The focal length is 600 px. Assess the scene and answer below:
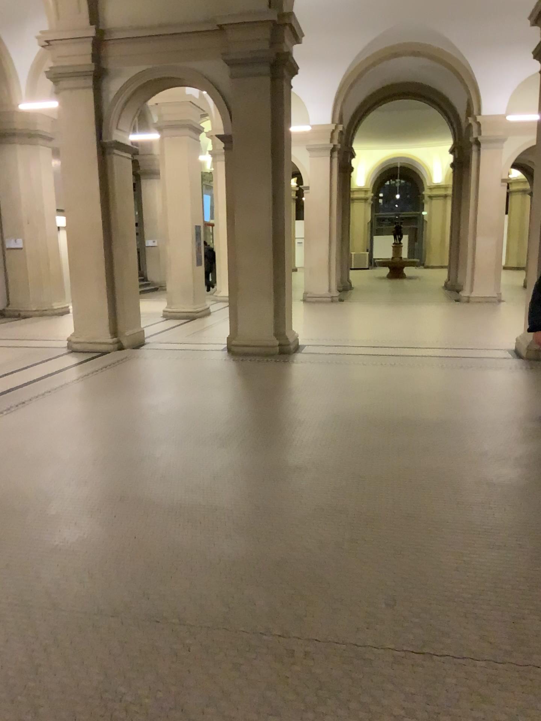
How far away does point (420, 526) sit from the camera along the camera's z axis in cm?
348

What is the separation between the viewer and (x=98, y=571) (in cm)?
305

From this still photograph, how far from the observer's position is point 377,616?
2662 mm

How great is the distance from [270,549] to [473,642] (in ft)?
3.78

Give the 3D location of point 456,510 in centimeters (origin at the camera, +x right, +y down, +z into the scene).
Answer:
(115, 97, 369)

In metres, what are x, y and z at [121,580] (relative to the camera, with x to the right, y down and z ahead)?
(-0.73, 1.13, 2.97)

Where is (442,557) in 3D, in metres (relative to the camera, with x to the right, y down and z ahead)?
(0.91, 1.08, 3.14)

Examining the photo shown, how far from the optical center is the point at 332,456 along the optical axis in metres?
4.62

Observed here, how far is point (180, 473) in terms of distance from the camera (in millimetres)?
4340

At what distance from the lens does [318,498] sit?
153 inches

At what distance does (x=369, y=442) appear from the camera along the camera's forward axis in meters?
4.89

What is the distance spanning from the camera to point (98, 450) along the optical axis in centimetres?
479

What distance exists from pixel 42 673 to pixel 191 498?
1659 millimetres

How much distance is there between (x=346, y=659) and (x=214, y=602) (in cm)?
69

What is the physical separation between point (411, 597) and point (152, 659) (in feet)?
3.95

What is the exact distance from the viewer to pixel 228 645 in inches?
98.0
